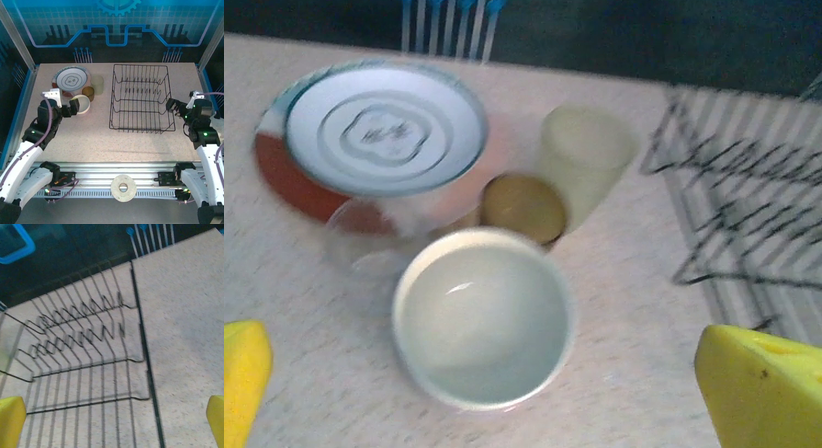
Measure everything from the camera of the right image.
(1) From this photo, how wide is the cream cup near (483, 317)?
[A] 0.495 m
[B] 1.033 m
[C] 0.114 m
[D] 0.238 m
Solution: [C]
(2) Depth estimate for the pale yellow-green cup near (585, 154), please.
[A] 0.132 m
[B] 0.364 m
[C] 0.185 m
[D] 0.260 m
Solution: [B]
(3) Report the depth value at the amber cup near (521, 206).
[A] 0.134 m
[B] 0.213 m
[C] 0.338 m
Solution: [C]
